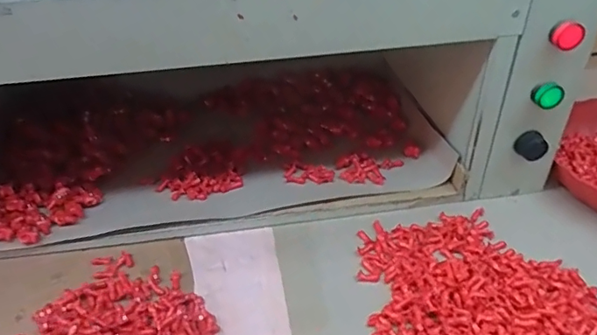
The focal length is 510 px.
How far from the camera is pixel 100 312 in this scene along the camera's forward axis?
1.629ft

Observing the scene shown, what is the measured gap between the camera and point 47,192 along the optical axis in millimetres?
604

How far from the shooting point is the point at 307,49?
1.531 ft

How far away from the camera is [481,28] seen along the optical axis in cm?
49.7

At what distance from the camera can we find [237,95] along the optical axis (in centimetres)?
80.8

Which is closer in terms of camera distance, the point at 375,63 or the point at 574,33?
the point at 574,33

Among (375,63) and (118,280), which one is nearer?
(118,280)

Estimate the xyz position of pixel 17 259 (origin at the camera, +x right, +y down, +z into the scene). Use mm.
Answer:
(-310, 101, 556)

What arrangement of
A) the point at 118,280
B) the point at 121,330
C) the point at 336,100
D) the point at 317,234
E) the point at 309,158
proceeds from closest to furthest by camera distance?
1. the point at 121,330
2. the point at 118,280
3. the point at 317,234
4. the point at 309,158
5. the point at 336,100

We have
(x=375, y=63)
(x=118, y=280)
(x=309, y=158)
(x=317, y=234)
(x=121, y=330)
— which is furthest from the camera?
(x=375, y=63)

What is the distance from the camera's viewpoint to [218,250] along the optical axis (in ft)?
1.889

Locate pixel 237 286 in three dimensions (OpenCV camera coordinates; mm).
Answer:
(-64, 123, 540)

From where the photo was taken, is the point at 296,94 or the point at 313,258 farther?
the point at 296,94

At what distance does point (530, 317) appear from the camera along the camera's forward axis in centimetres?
47.7

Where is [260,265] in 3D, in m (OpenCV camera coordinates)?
(-0.042, 0.105, 0.563)

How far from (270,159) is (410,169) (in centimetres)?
17.9

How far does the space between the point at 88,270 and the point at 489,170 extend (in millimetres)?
464

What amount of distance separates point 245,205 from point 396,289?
0.192 meters

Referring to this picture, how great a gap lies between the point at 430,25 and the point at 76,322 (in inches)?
16.87

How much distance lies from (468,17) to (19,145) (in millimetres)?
525

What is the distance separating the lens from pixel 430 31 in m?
0.484

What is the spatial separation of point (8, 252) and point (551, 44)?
61.2 centimetres

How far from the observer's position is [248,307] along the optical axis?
0.524 metres
